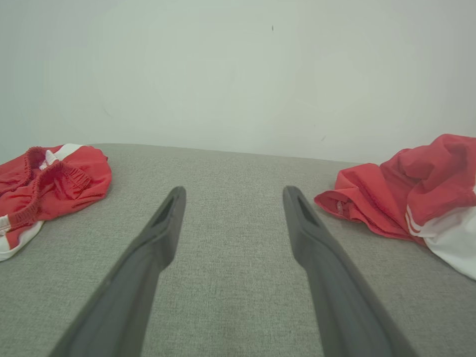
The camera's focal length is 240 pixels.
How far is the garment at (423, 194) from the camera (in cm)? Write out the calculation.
True span ≈ 13.8 cm
Opposite edges: (403, 239), (451, 134)
Apparent span = √((451 - 403)² + (239 - 134)²) = 115 px
Distance = focal length × true span / apparent span = 240 × 13.8 / 115 = 28.8 cm
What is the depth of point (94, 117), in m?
0.633
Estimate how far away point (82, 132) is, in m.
0.652
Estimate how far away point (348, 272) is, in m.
0.066
